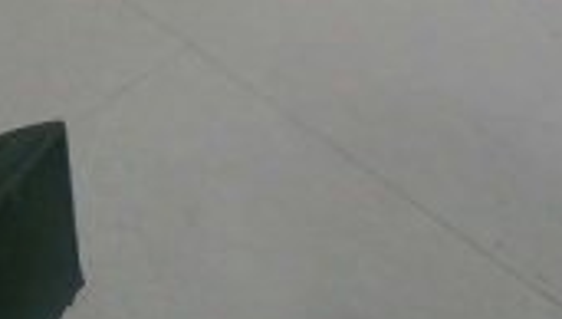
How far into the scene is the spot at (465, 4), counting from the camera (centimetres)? 21.0 cm
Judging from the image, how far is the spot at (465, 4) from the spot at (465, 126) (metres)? 0.048 m
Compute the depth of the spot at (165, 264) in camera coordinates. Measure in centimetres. 15.8 cm
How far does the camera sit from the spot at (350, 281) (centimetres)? 15.6 cm
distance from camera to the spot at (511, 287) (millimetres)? 155 mm
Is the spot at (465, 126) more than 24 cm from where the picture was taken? no
